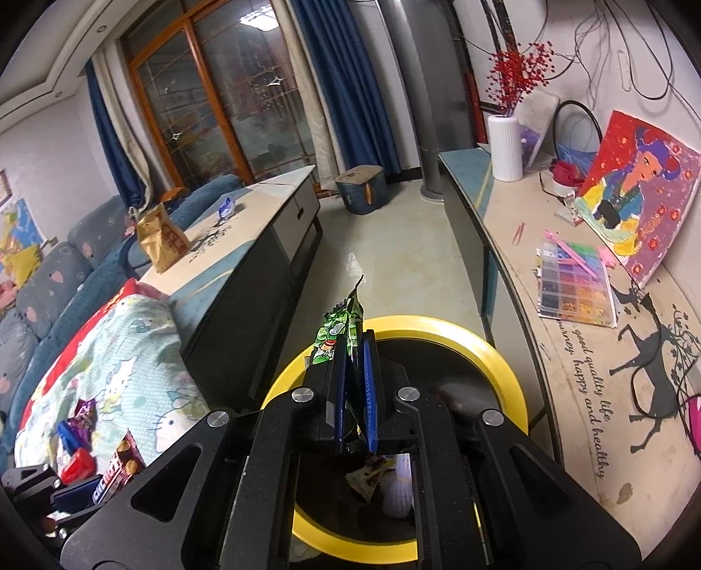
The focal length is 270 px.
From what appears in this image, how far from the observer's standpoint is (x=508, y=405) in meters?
0.196

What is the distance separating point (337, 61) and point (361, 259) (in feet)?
4.321

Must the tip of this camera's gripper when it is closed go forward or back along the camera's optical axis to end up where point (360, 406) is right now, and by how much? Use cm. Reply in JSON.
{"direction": "back", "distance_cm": 3.1}

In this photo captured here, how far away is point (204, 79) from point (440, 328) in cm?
258.8

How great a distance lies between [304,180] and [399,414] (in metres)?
1.405

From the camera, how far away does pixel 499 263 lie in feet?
1.507

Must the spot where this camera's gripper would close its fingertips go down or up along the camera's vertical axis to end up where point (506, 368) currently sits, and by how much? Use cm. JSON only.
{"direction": "down", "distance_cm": 4.9}

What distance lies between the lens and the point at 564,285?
1.060 ft

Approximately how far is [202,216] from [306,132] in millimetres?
1173

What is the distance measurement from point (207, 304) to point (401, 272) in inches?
32.14

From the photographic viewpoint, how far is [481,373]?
249mm

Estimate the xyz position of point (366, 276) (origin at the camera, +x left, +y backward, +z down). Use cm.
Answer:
(-7.6, -123.3, -1.4)

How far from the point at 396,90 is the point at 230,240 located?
59.55 inches

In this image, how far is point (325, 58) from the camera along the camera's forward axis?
52.15 inches

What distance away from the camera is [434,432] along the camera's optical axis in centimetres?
6.1

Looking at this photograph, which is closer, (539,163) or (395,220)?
(539,163)

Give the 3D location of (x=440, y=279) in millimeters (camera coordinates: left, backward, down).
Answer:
(-372, -1077, 2)

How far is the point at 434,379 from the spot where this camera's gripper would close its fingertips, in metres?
0.253

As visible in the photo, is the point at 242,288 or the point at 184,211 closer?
the point at 242,288

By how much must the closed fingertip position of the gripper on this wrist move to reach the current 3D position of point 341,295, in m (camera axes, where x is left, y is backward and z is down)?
(0.039, -1.056, 0.033)

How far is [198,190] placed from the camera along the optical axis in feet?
6.208

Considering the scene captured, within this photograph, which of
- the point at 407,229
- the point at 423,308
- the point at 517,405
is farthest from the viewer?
the point at 407,229

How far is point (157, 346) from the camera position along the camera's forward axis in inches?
13.40

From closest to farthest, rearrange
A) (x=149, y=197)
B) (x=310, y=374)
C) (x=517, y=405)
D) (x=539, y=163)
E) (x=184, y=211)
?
(x=310, y=374) → (x=517, y=405) → (x=539, y=163) → (x=184, y=211) → (x=149, y=197)

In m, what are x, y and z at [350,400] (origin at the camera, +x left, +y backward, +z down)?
(0.000, -0.100, 0.048)

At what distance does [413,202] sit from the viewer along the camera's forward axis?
1667 mm
